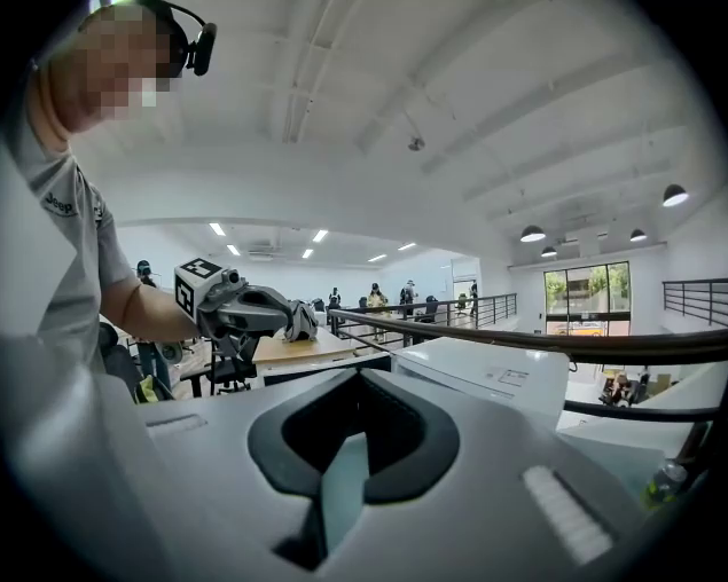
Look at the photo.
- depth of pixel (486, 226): 4.60 meters
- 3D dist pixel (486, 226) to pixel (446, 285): 2.32 meters
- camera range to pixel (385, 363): 0.50 meters
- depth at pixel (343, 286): 5.79 meters
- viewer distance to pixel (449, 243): 3.74 meters
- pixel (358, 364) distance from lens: 0.46 meters
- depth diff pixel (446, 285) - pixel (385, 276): -0.98 meters
